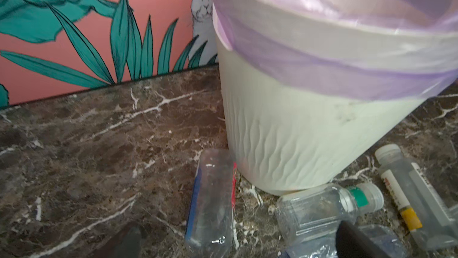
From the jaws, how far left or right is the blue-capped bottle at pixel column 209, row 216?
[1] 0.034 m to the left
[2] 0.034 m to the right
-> 1
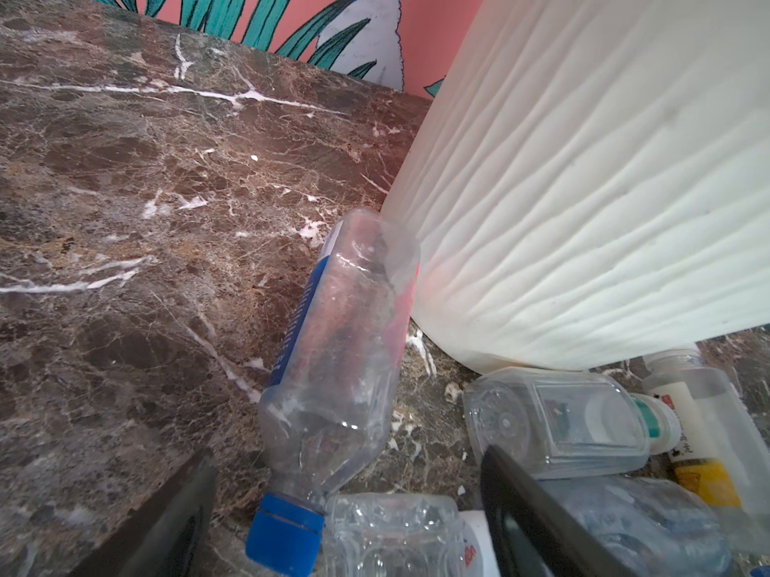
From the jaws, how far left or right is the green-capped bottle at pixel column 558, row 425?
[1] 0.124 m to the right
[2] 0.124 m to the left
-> 1
